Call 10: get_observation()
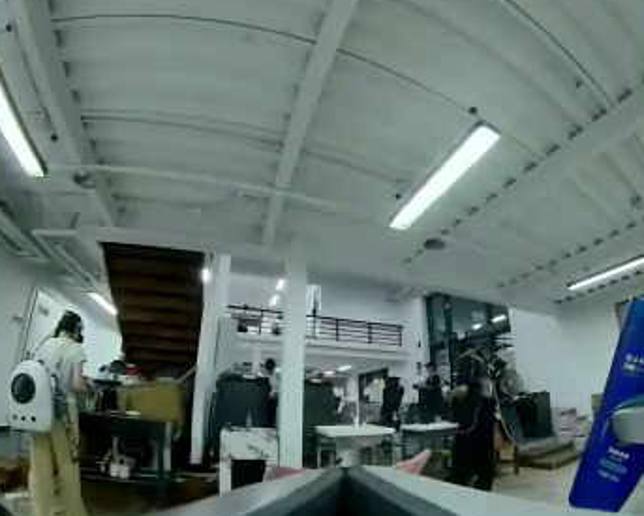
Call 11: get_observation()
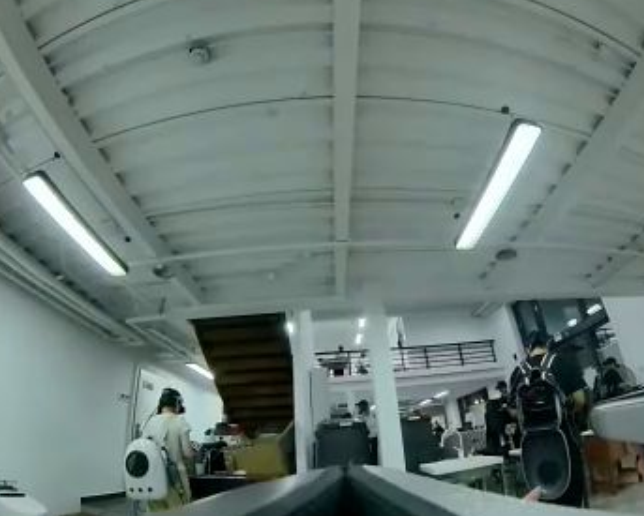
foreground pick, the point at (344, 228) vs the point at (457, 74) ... the point at (457, 74)
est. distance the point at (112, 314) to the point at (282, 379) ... 2.62 metres
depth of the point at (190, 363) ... 4.54 metres
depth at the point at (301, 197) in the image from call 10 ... 2.45 metres
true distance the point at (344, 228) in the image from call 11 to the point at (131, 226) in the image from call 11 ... 1.75 metres
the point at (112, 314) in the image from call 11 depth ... 3.34 metres
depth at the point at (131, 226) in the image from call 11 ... 2.16 metres
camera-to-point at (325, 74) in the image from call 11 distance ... 1.56 metres
